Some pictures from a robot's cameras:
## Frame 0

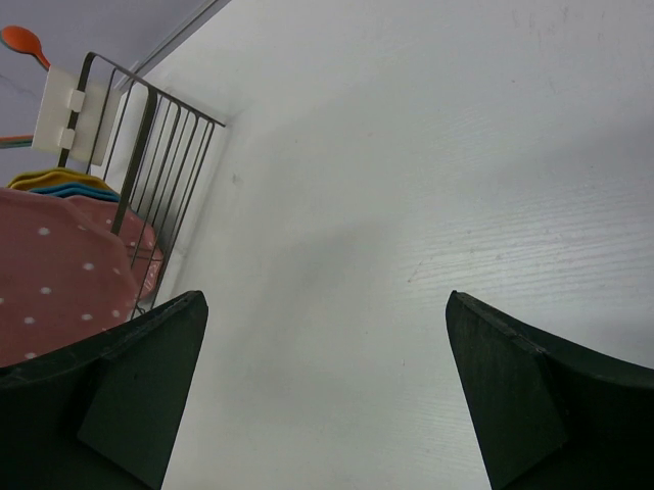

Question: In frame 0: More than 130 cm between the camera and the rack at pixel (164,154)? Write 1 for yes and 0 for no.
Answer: 0

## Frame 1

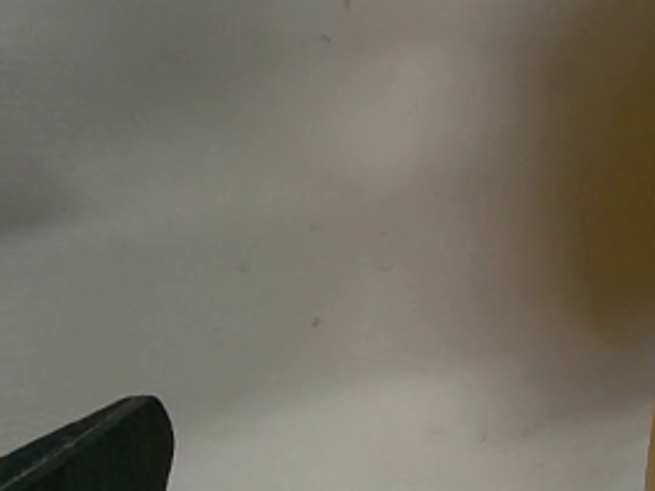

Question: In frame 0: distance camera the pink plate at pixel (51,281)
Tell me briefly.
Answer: 29.3 cm from the camera.

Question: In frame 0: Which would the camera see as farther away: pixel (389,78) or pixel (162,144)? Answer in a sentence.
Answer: It's pixel (162,144).

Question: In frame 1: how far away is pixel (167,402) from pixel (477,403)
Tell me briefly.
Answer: Best guess: 9.1 cm.

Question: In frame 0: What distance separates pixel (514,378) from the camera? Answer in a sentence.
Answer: It's about 9.3 cm away.

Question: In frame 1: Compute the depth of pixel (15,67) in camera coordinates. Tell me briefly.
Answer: Maybe 17.1 cm.

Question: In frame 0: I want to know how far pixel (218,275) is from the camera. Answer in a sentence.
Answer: The depth is 51.0 cm.

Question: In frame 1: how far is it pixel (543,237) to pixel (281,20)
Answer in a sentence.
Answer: The distance is about 9.6 cm.

